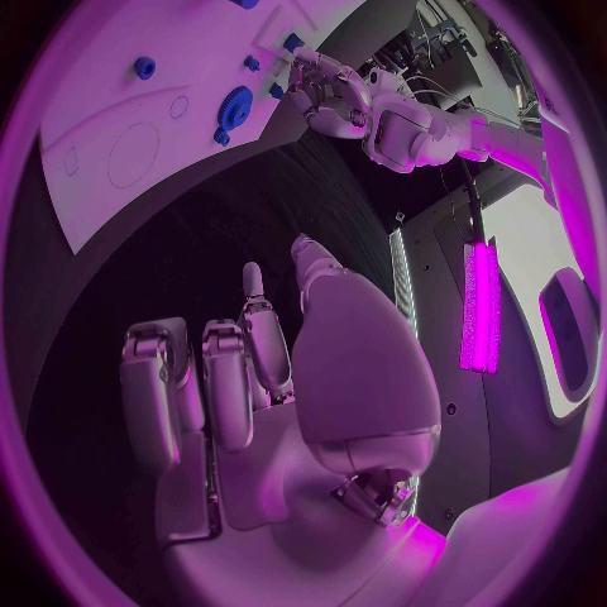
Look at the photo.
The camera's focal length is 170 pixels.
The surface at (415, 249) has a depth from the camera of 203.2 centimetres.
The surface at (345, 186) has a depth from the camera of 197.6 centimetres.
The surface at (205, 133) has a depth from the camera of 17.6 centimetres.
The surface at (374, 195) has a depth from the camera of 249.5 centimetres.
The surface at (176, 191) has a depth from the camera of 22.8 centimetres.
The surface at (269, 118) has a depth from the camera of 31.0 centimetres.
